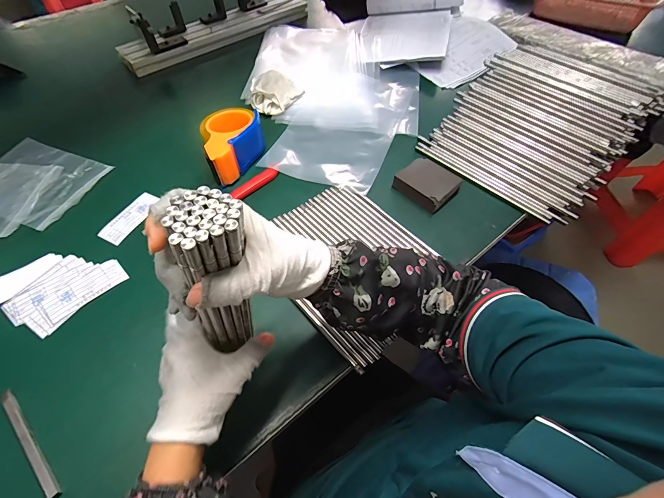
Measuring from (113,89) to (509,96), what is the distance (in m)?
0.824

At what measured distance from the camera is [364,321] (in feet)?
0.946

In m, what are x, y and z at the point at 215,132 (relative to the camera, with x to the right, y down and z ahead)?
(-0.188, -0.188, 0.536)

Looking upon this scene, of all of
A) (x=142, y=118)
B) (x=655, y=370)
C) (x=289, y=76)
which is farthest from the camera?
(x=142, y=118)

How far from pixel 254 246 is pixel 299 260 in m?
0.042

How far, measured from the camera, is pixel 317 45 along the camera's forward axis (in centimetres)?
77.6

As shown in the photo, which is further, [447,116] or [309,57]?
[309,57]

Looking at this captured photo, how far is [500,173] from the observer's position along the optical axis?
537 millimetres

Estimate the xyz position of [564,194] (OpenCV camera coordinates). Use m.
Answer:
(0.349, -0.082, 0.497)

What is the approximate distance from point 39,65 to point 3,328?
2.030ft

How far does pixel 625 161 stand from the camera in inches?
51.34

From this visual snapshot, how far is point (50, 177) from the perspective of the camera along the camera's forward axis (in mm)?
546

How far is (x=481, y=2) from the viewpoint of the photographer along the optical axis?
3.247ft

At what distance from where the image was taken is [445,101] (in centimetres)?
62.9

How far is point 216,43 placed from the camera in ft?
2.609

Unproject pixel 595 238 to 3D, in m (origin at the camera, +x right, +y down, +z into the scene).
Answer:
(0.982, -0.038, 1.235)

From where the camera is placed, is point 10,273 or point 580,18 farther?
point 580,18

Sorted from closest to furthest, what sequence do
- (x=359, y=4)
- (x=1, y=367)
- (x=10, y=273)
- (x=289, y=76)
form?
1. (x=1, y=367)
2. (x=10, y=273)
3. (x=289, y=76)
4. (x=359, y=4)

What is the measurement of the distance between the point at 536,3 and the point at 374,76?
0.525 metres

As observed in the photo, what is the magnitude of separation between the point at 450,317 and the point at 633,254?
54.05 inches

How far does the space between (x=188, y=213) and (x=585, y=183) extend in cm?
56.8

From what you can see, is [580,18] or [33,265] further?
[580,18]

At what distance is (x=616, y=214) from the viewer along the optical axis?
1.166 metres
